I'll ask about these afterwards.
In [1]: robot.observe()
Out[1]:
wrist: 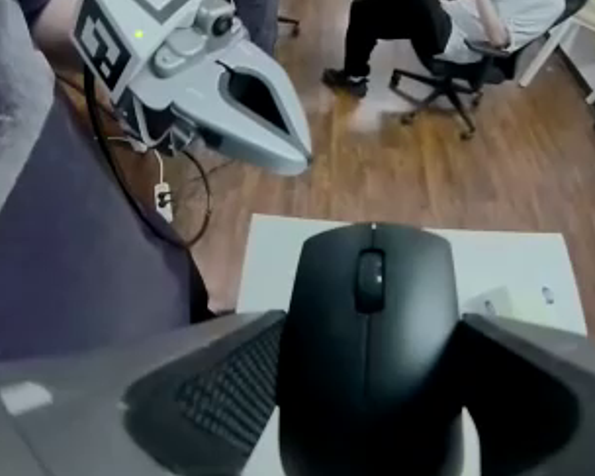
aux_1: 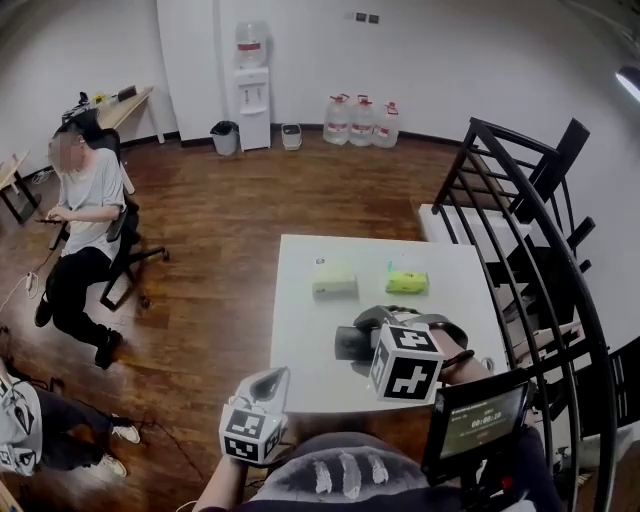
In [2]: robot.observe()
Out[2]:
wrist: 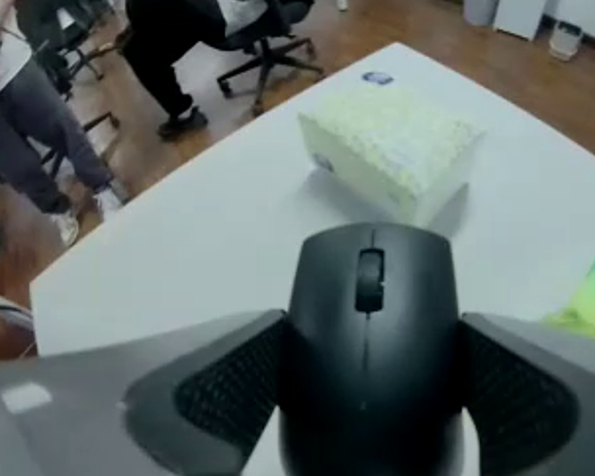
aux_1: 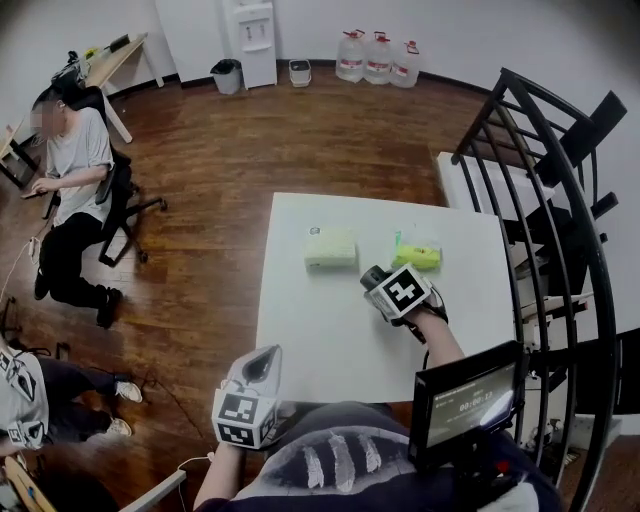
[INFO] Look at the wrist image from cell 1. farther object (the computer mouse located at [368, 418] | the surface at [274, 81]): The surface at [274, 81]
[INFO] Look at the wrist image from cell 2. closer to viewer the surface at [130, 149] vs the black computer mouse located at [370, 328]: The black computer mouse located at [370, 328]
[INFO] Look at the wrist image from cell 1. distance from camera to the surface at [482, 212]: 54 in
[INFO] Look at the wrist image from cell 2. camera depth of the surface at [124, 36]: 46 in
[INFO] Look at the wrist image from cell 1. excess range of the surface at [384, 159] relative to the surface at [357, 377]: 55 in
